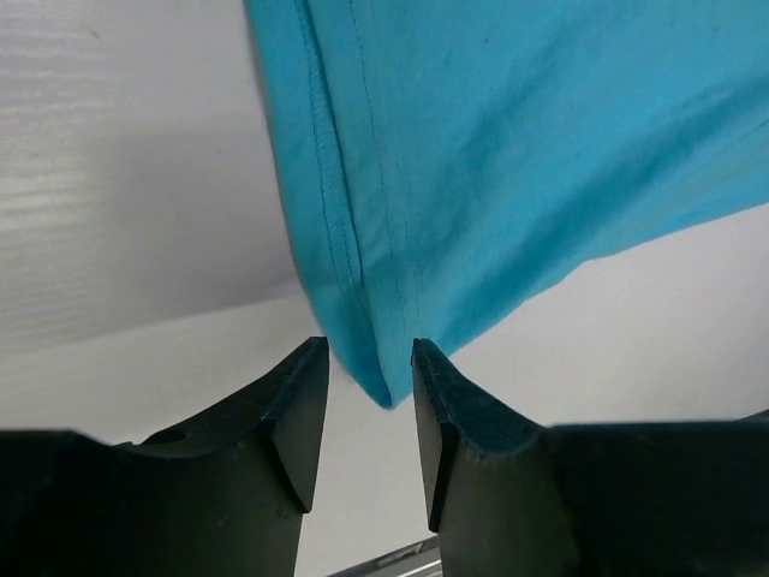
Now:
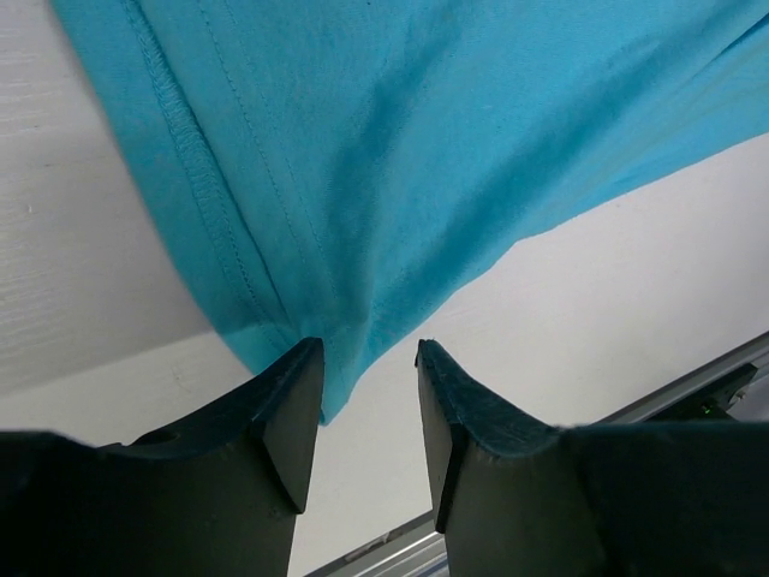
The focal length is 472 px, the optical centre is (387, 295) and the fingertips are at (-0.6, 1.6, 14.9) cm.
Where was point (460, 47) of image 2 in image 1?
[556, 83]
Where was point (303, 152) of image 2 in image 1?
[412, 159]
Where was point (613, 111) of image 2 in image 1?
[686, 148]
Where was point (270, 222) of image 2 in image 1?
[373, 217]
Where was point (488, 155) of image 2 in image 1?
[568, 179]
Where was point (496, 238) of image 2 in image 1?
[570, 253]
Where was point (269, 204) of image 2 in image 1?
[375, 201]
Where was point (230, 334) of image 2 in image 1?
[317, 304]
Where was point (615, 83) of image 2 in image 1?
[690, 124]
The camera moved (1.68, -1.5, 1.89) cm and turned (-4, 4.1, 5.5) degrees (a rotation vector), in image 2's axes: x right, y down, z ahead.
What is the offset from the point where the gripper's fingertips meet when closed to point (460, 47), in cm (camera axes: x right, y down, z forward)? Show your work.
Same point in image 1: (556, 83)
Lens distortion: small
Corrected for the turn = (556, 83) rotated by (4, -4.1, -5.5) degrees = (501, 33)
Parallax in x = 501 - 460 = 41 px
Pixels from centre = 501 - 387 = 114 px
Depth = (focal length * move right - pixels from centre * move ahead) / parallax = (472 * 1.68 - 114 * 1.89) / 41 = (792.96 - 215.46) / 41 = 577.5 / 41 = 14.1 cm
Right of the camera = (x - centre x) * depth / focal length = (460 - 387) * 14.1 / 472 = 2.2 cm
Down from the camera = (y - centre y) * depth / focal length = (47 - 295) * 14.1 / 472 = -7.4 cm
From the fingertips = (right, down, depth) - fingertips = (2.2, -7.4, 14.1) - (-0.6, 1.6, 14.9) = (2.8, -9.0, -0.8) cm
Is that point where the fingertips would close? no
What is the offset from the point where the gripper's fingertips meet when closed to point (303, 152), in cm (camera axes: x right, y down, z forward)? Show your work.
Same point in image 1: (412, 159)
Lens distortion: small
Corrected for the turn = (412, 159) rotated by (4, -4.1, -5.5) degrees = (363, 122)
Parallax in x = 363 - 303 = 60 px
Pixels from centre = 363 - 387 = -24 px
Depth = (focal length * move right - pixels from centre * move ahead) / parallax = (472 * 1.68 - (-24) * 1.89) / 60 = (792.96 - (-45.36)) / 60 = 838.32 / 60 = 14.0 cm
Right of the camera = (x - centre x) * depth / focal length = (303 - 387) * 14.0 / 472 = -2.5 cm
Down from the camera = (y - centre y) * depth / focal length = (152 - 295) * 14.0 / 472 = -4.2 cm
From the fingertips = (right, down, depth) - fingertips = (-2.5, -4.2, 14.0) - (-0.6, 1.6, 14.9) = (-1.9, -5.8, -0.9) cm
Is that point where the fingertips would close? no
